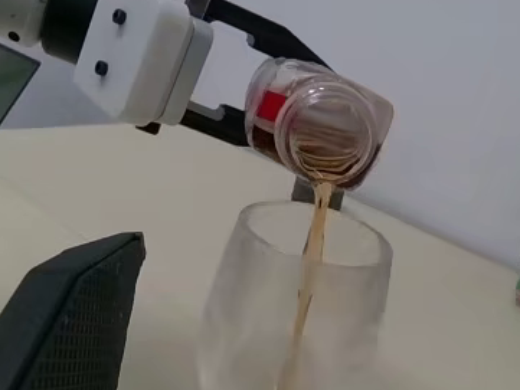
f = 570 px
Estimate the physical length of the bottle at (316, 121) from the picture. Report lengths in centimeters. 5.9 centimeters
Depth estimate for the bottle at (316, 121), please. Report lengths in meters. 0.208 meters
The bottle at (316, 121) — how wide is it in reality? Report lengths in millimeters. 39 millimeters
